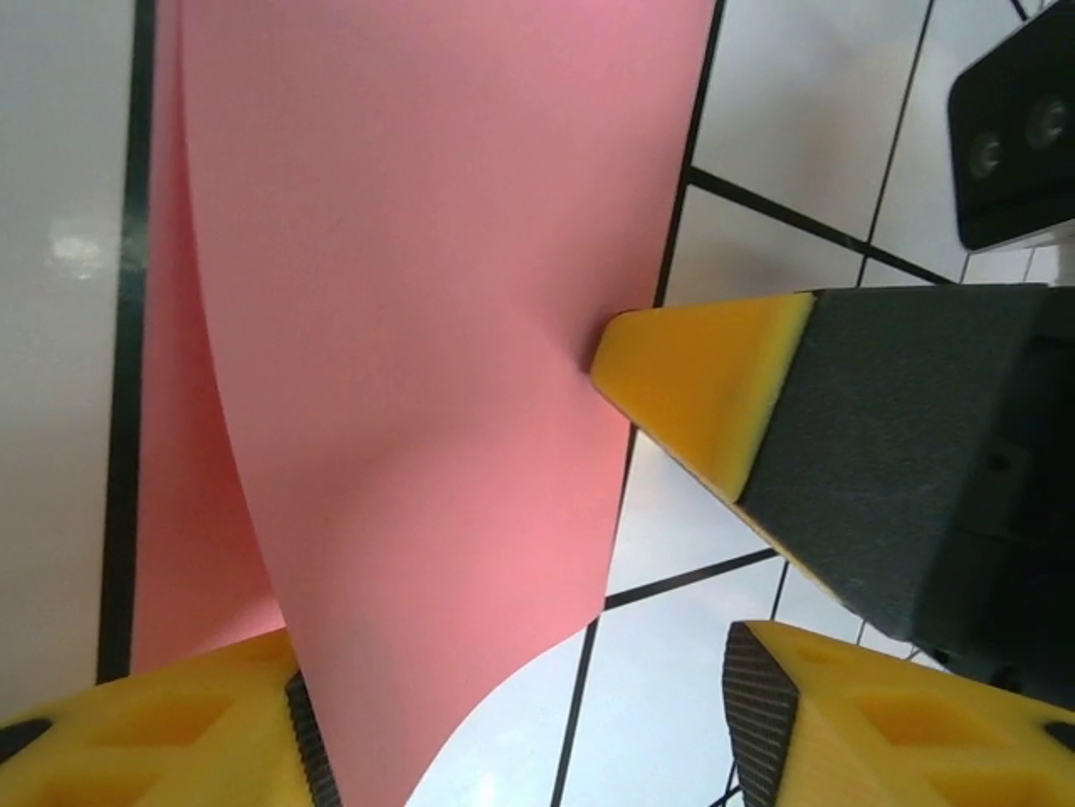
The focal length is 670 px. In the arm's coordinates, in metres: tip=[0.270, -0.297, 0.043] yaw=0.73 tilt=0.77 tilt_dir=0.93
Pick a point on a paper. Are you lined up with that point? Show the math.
Paper: at (430, 189)
Where the gripper would land if lowered straight down: (419, 563)
Error right in the picture ~ 0.007 m
Error up in the picture ~ 0.062 m
Picture right, in the arm's axes = (cos(yaw), sin(yaw)) = (cos(0.73), sin(0.73)) = (0.745, 0.667)
Picture up, in the arm's axes = (-sin(yaw), cos(yaw)) = (-0.667, 0.745)
Move = error right * picture right + error up * picture up = 0.007 * (0.745, 0.667) + 0.062 * (-0.667, 0.745) = (-0.036, 0.051) m
Target = tip + move = (0.270, -0.297) + (-0.036, 0.051) = (0.234, -0.246) m
Distance to move = sqrt((-0.036)**2 + 0.051**2) = 0.062 m
Lined up (within 0.02 m)? 0.062 >= 0.02, so no
